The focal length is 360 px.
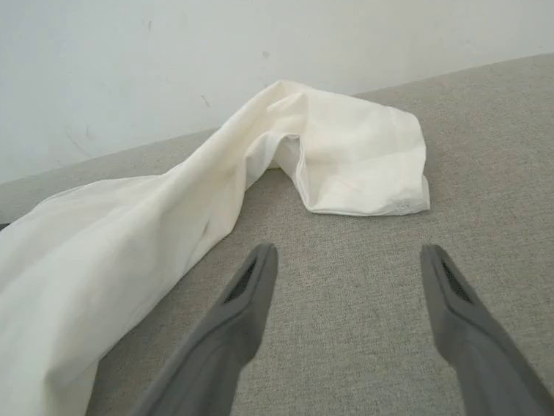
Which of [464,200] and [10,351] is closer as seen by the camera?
[10,351]

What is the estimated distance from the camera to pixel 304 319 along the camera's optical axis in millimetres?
200

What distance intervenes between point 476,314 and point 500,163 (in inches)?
8.37

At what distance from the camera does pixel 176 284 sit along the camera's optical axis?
0.251 m

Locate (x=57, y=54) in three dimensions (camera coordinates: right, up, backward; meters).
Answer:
(-0.336, 0.238, -0.623)

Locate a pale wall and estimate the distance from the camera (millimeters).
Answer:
(177, 34), 576 millimeters

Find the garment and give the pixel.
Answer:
[105, 269]

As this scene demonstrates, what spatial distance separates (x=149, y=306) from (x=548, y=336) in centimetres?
21.8

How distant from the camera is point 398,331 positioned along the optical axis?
176mm

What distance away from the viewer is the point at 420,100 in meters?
0.364

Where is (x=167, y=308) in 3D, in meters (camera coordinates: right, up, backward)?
(-0.066, -0.062, -0.239)

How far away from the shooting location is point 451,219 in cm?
21.4

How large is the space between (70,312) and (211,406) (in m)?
0.142

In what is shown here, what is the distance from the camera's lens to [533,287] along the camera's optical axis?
0.540ft

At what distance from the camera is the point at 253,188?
1.010ft

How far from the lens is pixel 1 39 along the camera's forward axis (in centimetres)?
62.0

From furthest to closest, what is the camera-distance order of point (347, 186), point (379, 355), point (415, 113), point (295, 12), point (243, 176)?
point (295, 12)
point (415, 113)
point (243, 176)
point (347, 186)
point (379, 355)

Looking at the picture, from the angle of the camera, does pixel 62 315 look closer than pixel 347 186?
Yes

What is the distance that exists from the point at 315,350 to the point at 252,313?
114 millimetres
